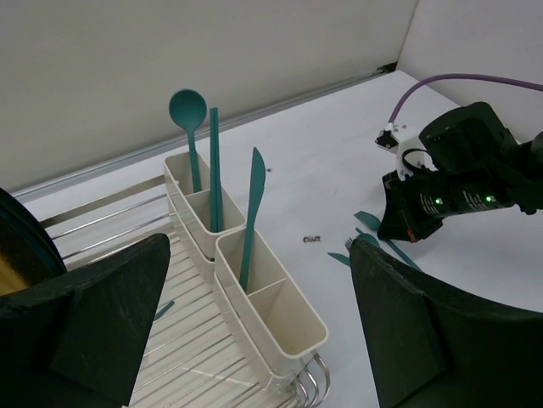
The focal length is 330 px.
Can you tell if your hand is to the left of the dish rack at (x=195, y=365)?

no

Judging by the camera view, is the spoon at (x=187, y=104) within 10 centimetres of the gripper's fingertips, straight-line?

no

With the spoon at (x=187, y=104) as the fixed target, is the dish rack at (x=195, y=365) moved down or up in the image?

up

